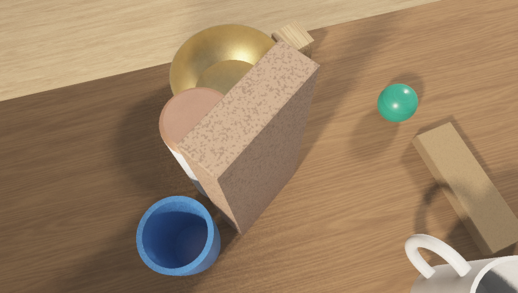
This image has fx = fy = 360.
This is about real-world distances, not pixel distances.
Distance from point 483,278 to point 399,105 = 0.170 metres
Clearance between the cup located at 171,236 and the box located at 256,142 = 0.007 metres
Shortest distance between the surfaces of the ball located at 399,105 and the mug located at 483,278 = 0.123 metres
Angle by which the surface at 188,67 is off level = 61 deg
